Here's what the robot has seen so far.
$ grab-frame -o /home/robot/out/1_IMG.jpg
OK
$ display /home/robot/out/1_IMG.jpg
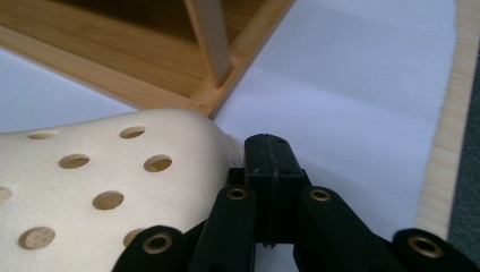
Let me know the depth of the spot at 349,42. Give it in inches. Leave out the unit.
7.7
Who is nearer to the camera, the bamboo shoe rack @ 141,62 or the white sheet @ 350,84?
white sheet
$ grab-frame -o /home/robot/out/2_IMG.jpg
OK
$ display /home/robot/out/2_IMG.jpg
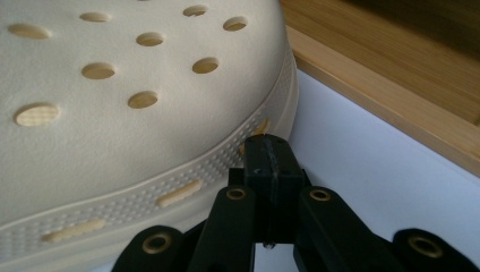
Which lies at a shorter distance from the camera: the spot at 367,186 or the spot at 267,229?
spot at 267,229
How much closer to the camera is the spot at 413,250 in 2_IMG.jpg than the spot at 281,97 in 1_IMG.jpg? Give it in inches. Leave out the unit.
4.8
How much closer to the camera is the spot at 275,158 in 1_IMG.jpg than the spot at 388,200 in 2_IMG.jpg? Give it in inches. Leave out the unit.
1.3
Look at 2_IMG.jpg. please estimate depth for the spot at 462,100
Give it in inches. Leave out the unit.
5.5
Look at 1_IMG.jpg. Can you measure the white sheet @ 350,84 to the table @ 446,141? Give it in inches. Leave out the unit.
2.7
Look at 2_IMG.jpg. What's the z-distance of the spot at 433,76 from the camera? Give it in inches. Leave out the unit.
5.9
